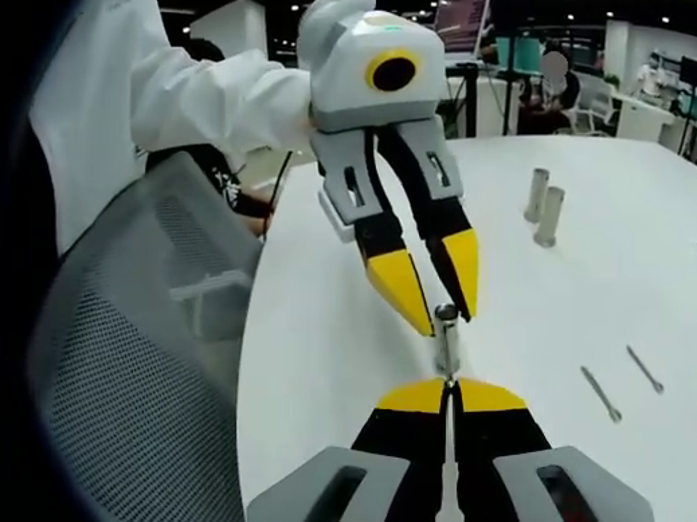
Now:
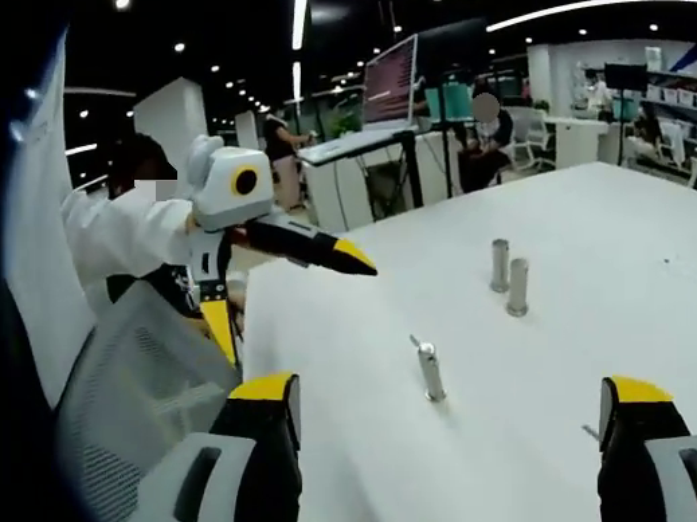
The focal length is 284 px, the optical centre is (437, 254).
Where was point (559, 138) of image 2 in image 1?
[623, 116]
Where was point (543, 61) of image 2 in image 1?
[621, 37]
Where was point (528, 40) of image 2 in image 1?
[609, 14]
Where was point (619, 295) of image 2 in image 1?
[648, 258]
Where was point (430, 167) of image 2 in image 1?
[490, 112]
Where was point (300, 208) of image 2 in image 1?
hidden
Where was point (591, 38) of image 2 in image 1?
[673, 28]
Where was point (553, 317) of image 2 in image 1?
[580, 257]
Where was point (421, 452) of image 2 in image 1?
[416, 349]
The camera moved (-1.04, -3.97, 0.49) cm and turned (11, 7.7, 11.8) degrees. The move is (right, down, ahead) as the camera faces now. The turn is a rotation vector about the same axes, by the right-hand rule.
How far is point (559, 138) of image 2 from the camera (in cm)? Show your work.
Same point in image 1: (623, 116)
Lens distortion: too large to triangulate
Depth by eye ≈ 307.8 cm
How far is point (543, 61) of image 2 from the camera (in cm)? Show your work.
Same point in image 1: (621, 37)
Lens distortion: too large to triangulate
Depth by eye ≈ 453.5 cm
